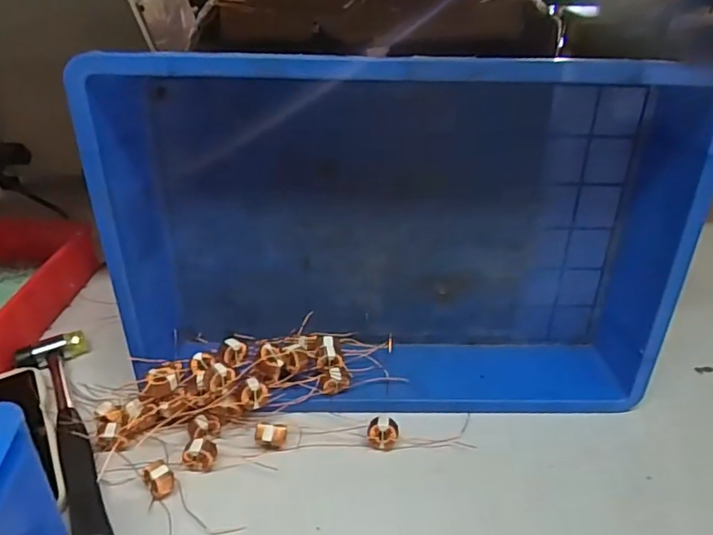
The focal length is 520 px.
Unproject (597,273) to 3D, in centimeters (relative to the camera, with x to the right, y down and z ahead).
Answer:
(22.0, 0.5, 47.2)

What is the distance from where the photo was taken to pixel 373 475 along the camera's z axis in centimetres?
41.0

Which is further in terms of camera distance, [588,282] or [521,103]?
[588,282]

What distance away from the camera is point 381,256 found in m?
0.467

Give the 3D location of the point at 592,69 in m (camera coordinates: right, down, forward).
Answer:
(0.146, -0.123, 0.321)

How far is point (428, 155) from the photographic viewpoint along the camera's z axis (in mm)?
430

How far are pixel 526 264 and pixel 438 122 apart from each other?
15.2 cm

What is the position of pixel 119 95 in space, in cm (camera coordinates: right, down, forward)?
(-16.7, -12.1, 37.2)

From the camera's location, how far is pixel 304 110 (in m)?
0.417

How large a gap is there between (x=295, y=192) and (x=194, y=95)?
0.108 meters

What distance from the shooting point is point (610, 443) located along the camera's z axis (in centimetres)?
42.6

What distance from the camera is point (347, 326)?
506 millimetres

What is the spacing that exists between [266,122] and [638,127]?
0.295 meters

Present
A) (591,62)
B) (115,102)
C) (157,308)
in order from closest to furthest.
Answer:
1. (591,62)
2. (115,102)
3. (157,308)

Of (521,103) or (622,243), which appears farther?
(622,243)

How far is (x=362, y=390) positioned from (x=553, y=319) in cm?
19.6

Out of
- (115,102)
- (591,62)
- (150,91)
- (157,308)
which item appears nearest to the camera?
(591,62)

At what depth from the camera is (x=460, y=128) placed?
1.369ft

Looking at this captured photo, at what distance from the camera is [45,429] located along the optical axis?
43.8cm

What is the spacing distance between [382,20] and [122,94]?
21.8 cm

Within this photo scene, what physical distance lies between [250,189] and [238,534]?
0.871ft

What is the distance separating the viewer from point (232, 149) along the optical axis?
43.4 centimetres

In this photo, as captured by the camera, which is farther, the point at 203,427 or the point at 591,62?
the point at 203,427
